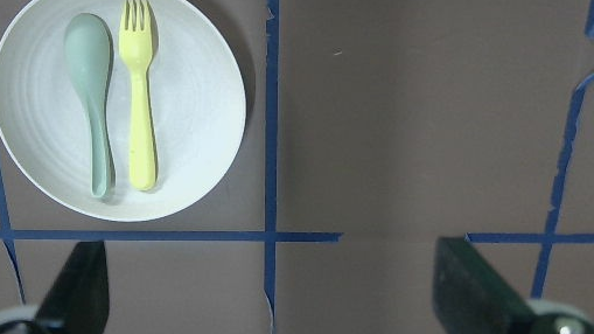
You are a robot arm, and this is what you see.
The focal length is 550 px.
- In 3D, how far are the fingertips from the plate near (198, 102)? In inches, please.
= 11
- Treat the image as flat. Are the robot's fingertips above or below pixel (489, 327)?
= above
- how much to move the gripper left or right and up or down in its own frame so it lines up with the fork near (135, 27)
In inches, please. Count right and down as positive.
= -3, -2
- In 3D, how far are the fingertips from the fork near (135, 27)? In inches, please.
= 11
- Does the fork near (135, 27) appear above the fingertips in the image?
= yes
